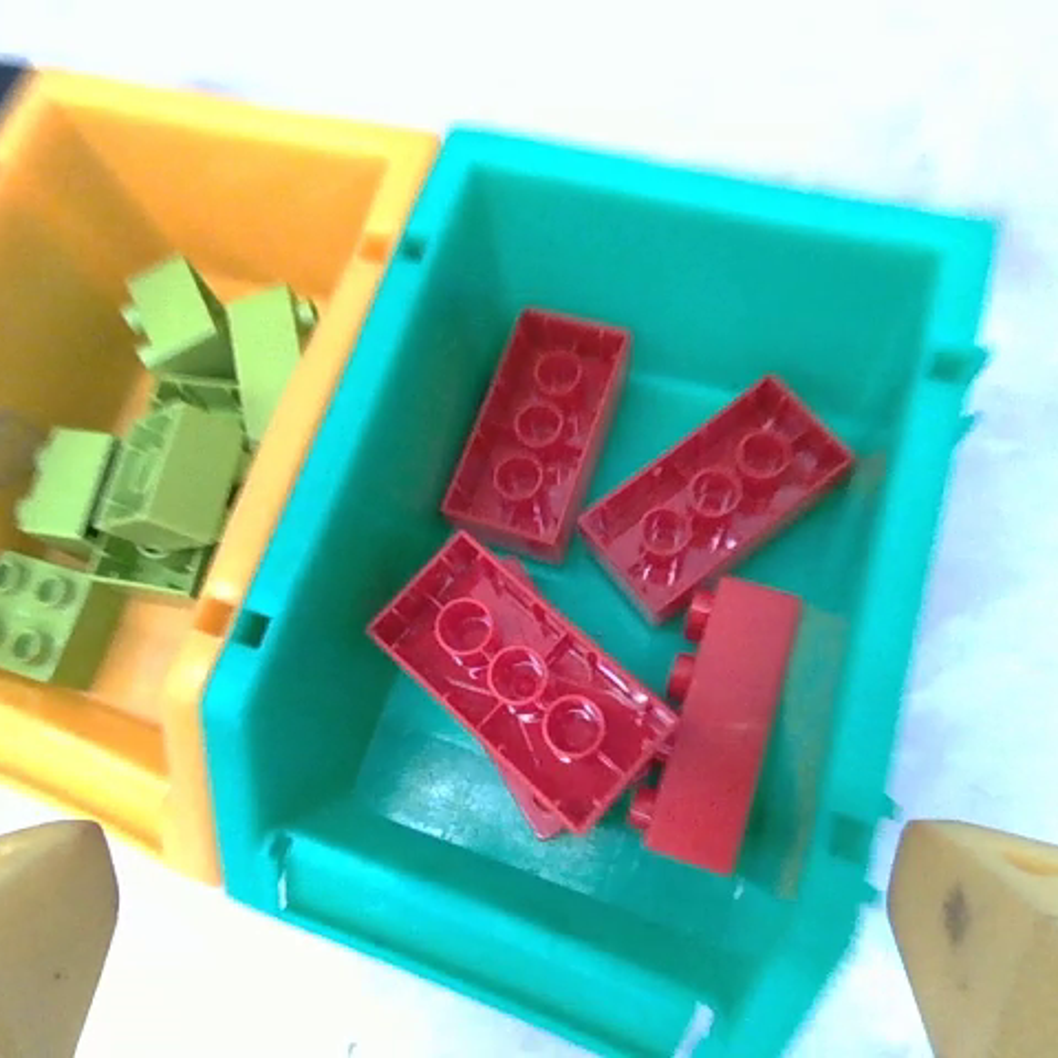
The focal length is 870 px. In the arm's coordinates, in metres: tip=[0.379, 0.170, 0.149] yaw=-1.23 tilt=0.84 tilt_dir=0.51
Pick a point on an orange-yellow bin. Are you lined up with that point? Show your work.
Orange-yellow bin: at (212, 128)
Spot straight below the gripper: (599, 870)
Gap right in the image ≈ -0.082 m
Gap up in the image ≈ 0.176 m
Image right, in the arm's axes = (cos(yaw), sin(yaw)) = (cos(-1.23), sin(-1.23)) = (0.334, -0.942)
Image up, in the arm's axes = (-sin(yaw), cos(yaw)) = (0.942, 0.334)
Move = gap right * image right + gap up * image up = -0.082 * (0.334, -0.942) + 0.176 * (0.942, 0.334) = (0.138, 0.136) m
Goal = tip + move = (0.379, 0.170) + (0.138, 0.136) = (0.517, 0.306) m
Distance to move = sqrt(0.138^2 + 0.136^2) = 0.194 m
Lined up (within 0.02 m)? 0.194 >= 0.02, so no
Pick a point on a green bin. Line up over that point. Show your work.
Green bin: at (675, 212)
Spot straight below the gripper: (599, 870)
Gap right in the image ≈ 0.029 m
Gap up in the image ≈ 0.131 m
Image right, in the arm's axes = (cos(yaw), sin(yaw)) = (cos(-1.23), sin(-1.23)) = (0.334, -0.942)
Image up, in the arm's axes = (-sin(yaw), cos(yaw)) = (0.942, 0.334)
Move = gap right * image right + gap up * image up = 0.029 * (0.334, -0.942) + 0.131 * (0.942, 0.334) = (0.133, 0.016) m
Goal = tip + move = (0.379, 0.170) + (0.133, 0.016) = (0.512, 0.186) m
Distance to move = sqrt(0.133^2 + 0.016^2) = 0.134 m
Lined up before the move (within 0.02 m)? 0.134 >= 0.02, so no
